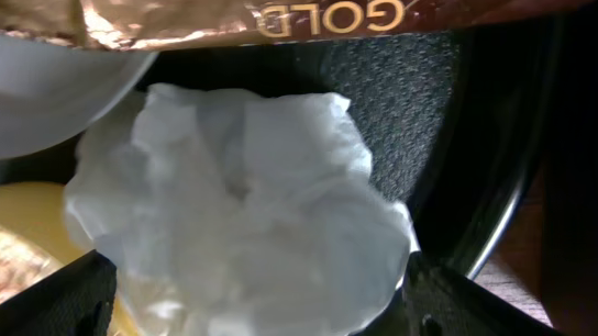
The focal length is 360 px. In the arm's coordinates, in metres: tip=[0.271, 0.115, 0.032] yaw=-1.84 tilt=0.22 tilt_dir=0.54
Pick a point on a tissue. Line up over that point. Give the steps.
Tissue: at (238, 194)
Spot straight below the gripper: (256, 267)
Gap right in the image ~ -0.006 m
Gap up in the image ~ 0.019 m
Image right, in the arm's axes = (cos(yaw), sin(yaw)) = (cos(-1.84), sin(-1.84)) = (-0.266, -0.964)
Image up, in the arm's axes = (-sin(yaw), cos(yaw)) = (0.964, -0.266)
Move = gap right * image right + gap up * image up = -0.006 * (-0.266, -0.964) + 0.019 * (0.964, -0.266) = (0.020, 0.001) m
New position = tip + move = (0.271, 0.115) + (0.020, 0.001) = (0.291, 0.116) m
Distance to move = sqrt(0.020**2 + 0.001**2) = 0.02002 m
Lined up already (within 0.02 m)? 0.02002 >= 0.02, so no
